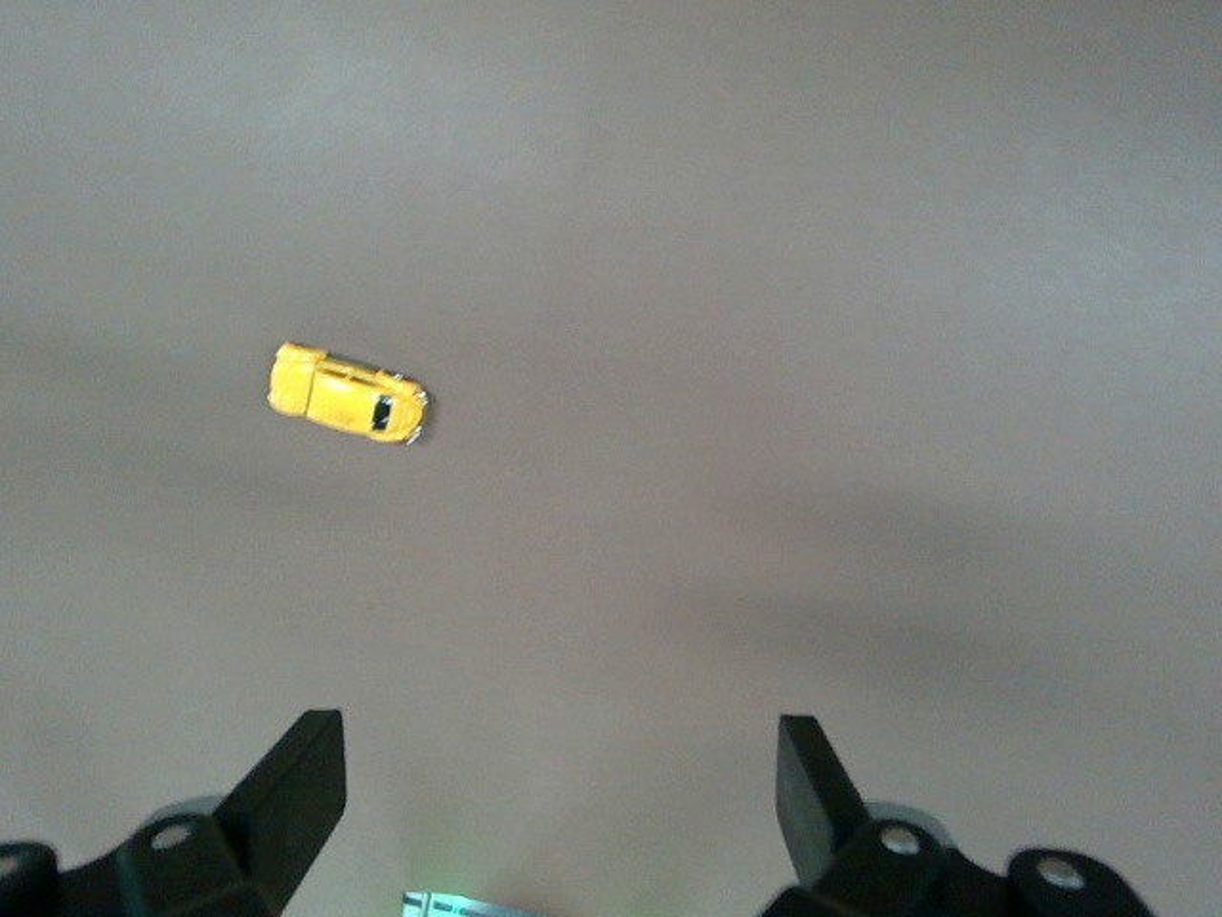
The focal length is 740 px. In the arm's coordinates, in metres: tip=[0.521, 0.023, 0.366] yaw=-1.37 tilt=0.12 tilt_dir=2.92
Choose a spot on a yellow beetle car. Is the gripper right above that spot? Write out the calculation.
Yellow beetle car: at (340, 392)
Where the gripper would land: (619, 431)
Error right in the picture ≈ -0.183 m
Error up in the picture ≈ 0.033 m
Picture right, in the arm's axes = (cos(yaw), sin(yaw)) = (cos(-1.37), sin(-1.37)) = (0.199, -0.980)
Picture up, in the arm's axes = (-sin(yaw), cos(yaw)) = (0.980, 0.199)
Move = error right * picture right + error up * picture up = -0.183 * (0.199, -0.980) + 0.033 * (0.980, 0.199) = (-0.004, 0.186) m
Target = tip + move = (0.521, 0.023) + (-0.004, 0.186) = (0.517, 0.209) m
Length of the move = sqrt((-0.004)^2 + 0.186^2) = 0.186 m
Lined up (within 0.02 m)? 0.186 >= 0.02, so no
